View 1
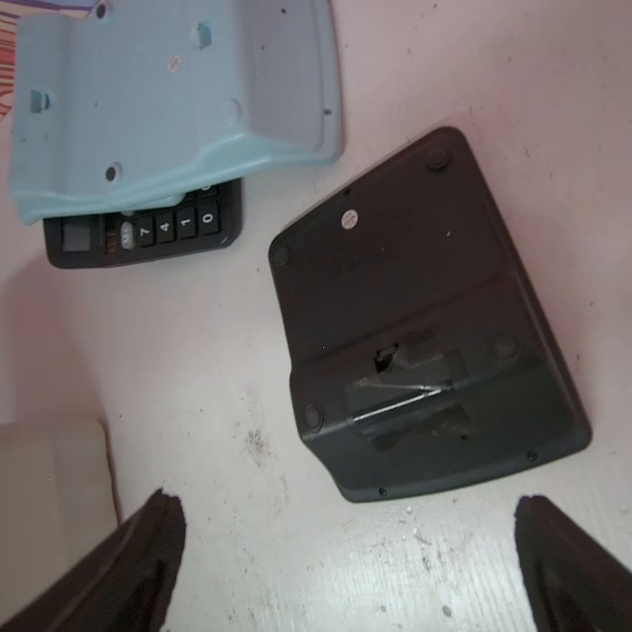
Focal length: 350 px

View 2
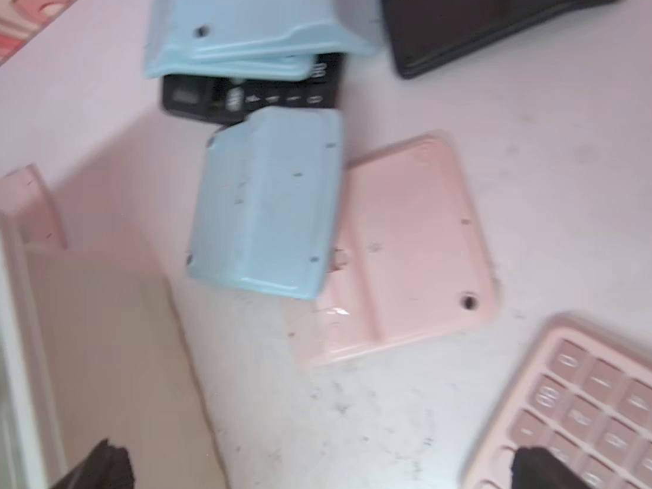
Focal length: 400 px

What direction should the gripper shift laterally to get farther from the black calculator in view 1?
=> left
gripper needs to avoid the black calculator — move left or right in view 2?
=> right
